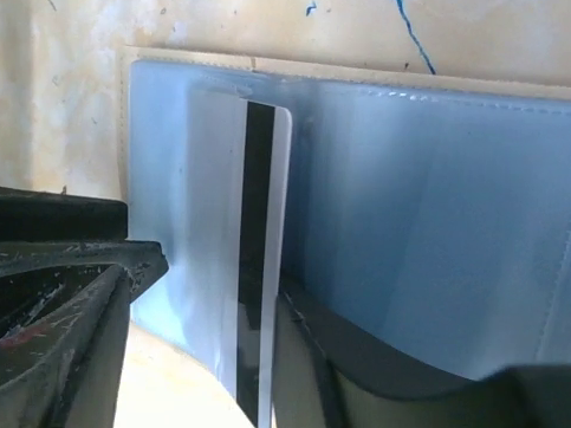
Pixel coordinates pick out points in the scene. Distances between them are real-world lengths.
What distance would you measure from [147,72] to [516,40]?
11.0cm

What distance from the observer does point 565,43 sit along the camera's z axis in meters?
0.111

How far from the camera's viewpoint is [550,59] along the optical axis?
11.3cm

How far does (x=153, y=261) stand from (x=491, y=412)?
5.31 inches

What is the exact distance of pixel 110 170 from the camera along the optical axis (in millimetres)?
192

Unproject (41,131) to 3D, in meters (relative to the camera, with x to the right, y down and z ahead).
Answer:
(-0.109, -0.037, 0.216)

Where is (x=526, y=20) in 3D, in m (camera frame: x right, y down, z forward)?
(0.050, -0.041, 0.114)

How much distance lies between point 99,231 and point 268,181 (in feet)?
0.254

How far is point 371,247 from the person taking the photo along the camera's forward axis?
0.136 metres

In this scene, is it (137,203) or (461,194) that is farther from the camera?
(137,203)

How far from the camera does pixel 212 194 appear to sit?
0.498ft

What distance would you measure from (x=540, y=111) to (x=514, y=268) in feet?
0.111

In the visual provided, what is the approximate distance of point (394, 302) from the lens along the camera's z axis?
5.29 inches

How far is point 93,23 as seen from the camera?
18.7 centimetres

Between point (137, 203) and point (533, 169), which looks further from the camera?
point (137, 203)

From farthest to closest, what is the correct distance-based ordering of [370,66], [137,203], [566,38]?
1. [137,203]
2. [370,66]
3. [566,38]

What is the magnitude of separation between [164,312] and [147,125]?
0.068 metres

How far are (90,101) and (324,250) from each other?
0.116 metres

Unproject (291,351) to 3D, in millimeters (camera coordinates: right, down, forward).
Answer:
(1, 29, 109)

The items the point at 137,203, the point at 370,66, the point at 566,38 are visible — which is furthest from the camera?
the point at 137,203

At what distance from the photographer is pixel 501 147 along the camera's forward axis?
0.117 meters

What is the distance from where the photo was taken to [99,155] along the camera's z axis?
0.195 meters

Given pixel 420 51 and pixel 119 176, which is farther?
pixel 119 176
